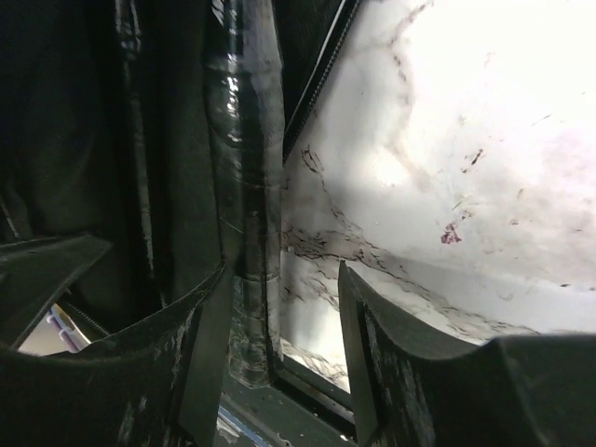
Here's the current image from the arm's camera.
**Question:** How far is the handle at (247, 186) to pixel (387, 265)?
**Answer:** 7.3 cm

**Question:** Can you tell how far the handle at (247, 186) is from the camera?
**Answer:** 13.0 cm

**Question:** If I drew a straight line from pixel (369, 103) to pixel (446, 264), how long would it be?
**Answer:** 7.1 cm

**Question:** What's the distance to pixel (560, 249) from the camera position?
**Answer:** 12.0 cm

